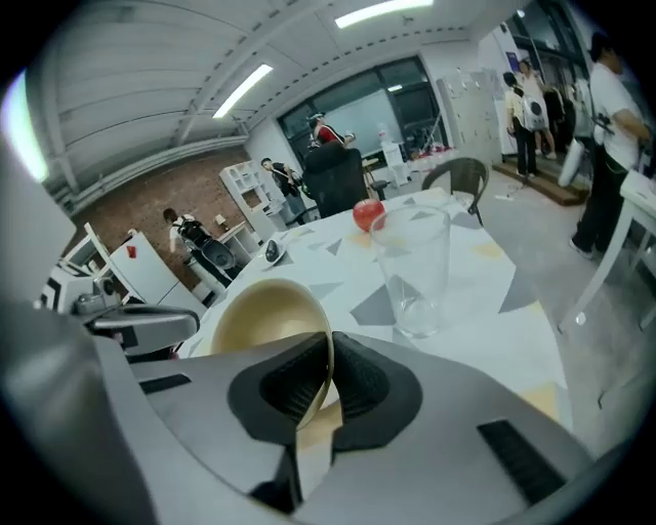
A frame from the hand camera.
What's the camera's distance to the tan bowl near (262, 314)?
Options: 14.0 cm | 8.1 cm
14.0 cm
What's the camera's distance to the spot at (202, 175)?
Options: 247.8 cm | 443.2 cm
247.8 cm
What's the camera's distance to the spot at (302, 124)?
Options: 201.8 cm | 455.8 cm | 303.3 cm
303.3 cm
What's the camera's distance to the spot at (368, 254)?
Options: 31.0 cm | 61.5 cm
31.0 cm
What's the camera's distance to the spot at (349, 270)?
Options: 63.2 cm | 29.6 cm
29.6 cm
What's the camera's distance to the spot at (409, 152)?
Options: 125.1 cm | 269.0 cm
269.0 cm
